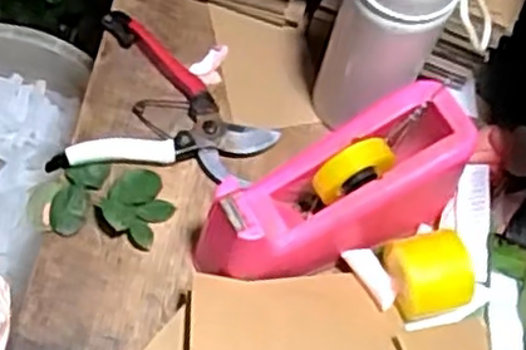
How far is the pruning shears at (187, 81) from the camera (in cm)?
65.3
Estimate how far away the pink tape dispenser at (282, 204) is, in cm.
58.3
